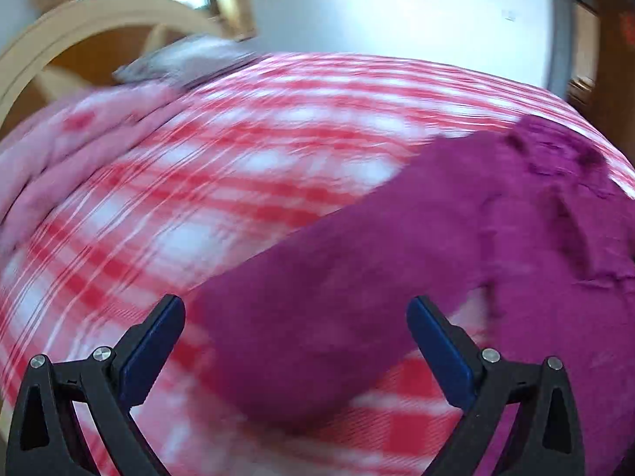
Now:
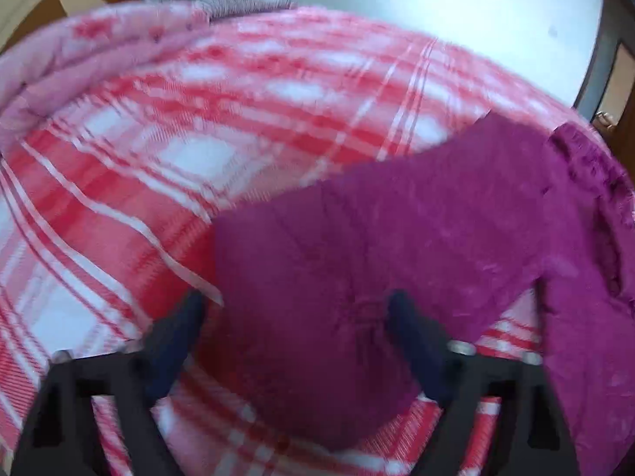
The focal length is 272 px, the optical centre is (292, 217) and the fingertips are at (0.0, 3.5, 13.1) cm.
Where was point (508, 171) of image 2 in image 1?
[446, 195]
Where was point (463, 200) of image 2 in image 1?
[401, 233]
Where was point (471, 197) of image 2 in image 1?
[409, 229]
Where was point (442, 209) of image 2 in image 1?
[379, 247]
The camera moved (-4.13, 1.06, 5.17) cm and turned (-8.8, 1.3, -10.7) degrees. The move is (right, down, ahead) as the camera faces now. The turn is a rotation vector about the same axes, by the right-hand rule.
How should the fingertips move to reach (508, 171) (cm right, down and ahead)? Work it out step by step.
Same point in image 1: (446, 195)
Lens distortion: too large to triangulate
Depth by eye ≈ 18.5 cm
Right of the camera ≈ 19.5 cm
Down from the camera ≈ -4.1 cm
From the fingertips = (right, down, depth) - fingertips = (19.5, -4.1, 18.5) - (0.0, 3.5, 13.1) = (19.5, -7.6, 5.4) cm
If I closed now, would that point be between the fingertips? no
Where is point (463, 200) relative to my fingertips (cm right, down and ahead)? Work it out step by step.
Same point in image 1: (401, 233)
Lens distortion: too large to triangulate
Depth by eye ≈ 17.8 cm
Right of the camera ≈ 13.1 cm
Down from the camera ≈ -1.3 cm
From the fingertips = (right, down, depth) - fingertips = (13.1, -1.3, 17.8) - (0.0, 3.5, 13.1) = (13.1, -4.8, 4.7) cm
If I closed now, would that point be between the fingertips? no
